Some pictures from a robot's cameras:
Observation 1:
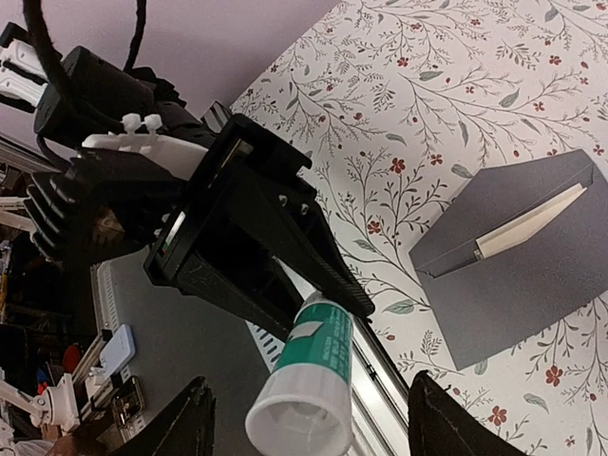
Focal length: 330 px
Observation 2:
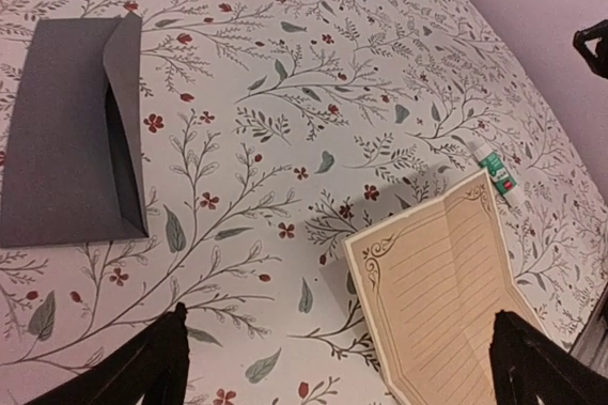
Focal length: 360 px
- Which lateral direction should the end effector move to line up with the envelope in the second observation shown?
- left
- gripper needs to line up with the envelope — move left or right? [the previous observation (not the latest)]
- right
